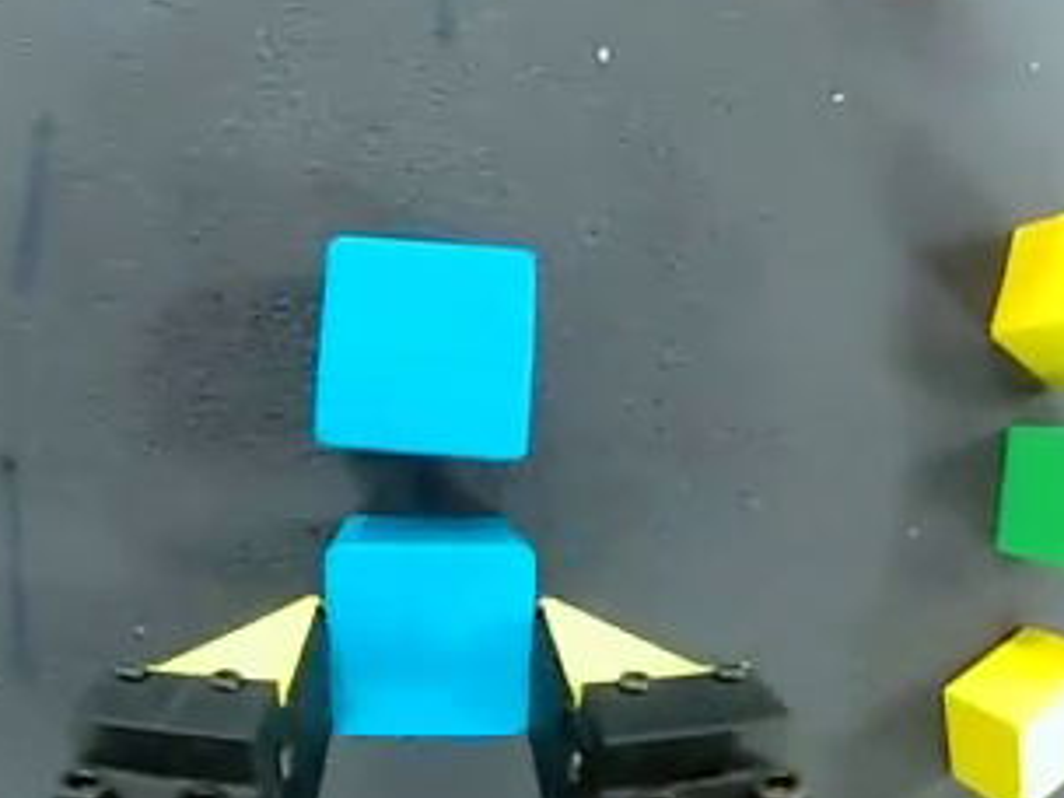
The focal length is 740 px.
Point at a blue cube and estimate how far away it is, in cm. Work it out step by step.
Pixel: (432, 323)
Edge pixels: (319, 340), (532, 356)
Span in pixels = √((532 - 319)² + (356 - 340)²) = 214 px
Real span ≈ 3.0 cm
Depth = focal length · real span / span in pixels = 740 · 3.0 / 214 = 10.4 cm
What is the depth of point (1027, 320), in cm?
12.0
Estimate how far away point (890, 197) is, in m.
0.135
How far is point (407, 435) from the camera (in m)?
0.102
